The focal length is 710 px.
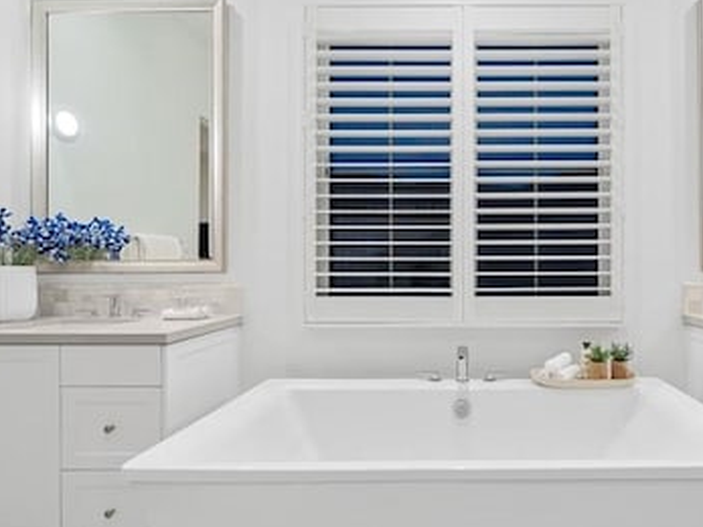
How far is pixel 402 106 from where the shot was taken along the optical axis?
2893mm

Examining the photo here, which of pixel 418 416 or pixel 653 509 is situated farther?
pixel 418 416

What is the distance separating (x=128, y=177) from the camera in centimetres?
315

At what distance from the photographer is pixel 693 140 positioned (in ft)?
9.09

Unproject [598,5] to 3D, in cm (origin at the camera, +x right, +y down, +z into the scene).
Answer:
(102, -107, 280)

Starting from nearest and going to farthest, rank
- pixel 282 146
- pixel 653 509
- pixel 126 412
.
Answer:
pixel 653 509 → pixel 126 412 → pixel 282 146

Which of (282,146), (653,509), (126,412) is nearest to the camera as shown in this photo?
(653,509)

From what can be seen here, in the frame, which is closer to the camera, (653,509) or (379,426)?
(653,509)

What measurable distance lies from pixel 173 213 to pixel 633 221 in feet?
6.30

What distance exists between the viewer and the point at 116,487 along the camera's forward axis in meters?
2.50

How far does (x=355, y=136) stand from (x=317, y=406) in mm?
1085

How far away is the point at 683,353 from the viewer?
2.79m

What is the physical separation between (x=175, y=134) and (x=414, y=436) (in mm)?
1593

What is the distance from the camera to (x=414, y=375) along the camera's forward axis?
2950 millimetres

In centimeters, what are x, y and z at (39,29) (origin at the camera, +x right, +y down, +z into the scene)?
(-128, -98, 320)

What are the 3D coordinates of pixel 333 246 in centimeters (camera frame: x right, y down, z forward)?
(-7, -7, 297)

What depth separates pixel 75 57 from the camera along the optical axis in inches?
126

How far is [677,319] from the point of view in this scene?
9.13 ft

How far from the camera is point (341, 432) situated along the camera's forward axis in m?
2.72

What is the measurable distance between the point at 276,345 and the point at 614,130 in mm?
1659

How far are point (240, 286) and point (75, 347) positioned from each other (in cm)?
73

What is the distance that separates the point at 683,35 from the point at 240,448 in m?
2.35

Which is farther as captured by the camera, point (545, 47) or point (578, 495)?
point (545, 47)
